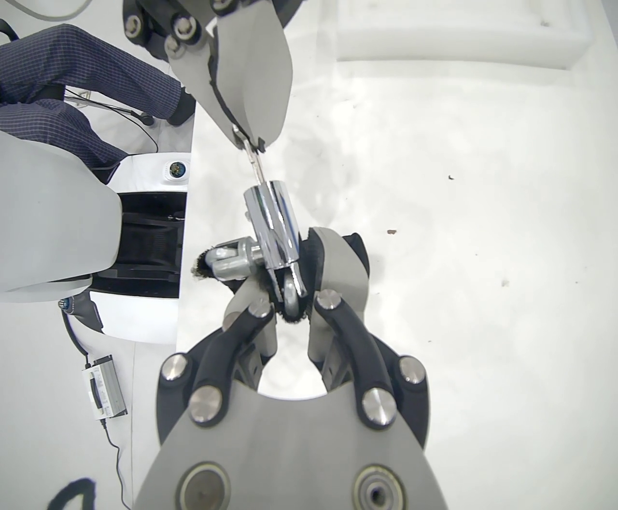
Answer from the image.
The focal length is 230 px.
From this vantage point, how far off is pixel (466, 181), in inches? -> Approx. 10.3 inches
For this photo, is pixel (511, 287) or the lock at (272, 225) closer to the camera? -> The lock at (272, 225)
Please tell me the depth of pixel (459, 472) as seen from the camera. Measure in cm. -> Approx. 23.6 centimeters
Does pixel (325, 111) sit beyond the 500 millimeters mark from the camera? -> Nope
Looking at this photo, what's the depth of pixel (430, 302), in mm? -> Approx. 261 millimeters
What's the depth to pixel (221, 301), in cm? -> Approx. 32.1 centimeters
